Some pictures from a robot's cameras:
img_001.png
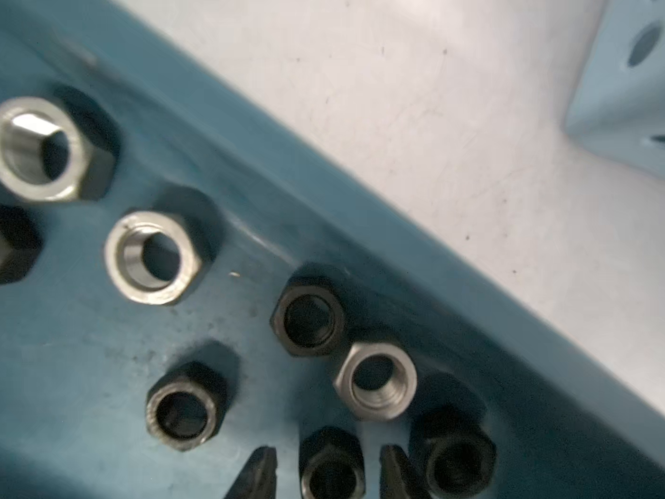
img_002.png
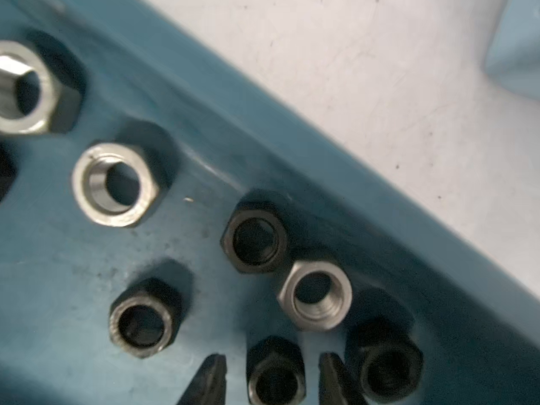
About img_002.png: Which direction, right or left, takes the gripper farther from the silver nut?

Right

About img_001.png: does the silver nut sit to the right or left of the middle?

Left

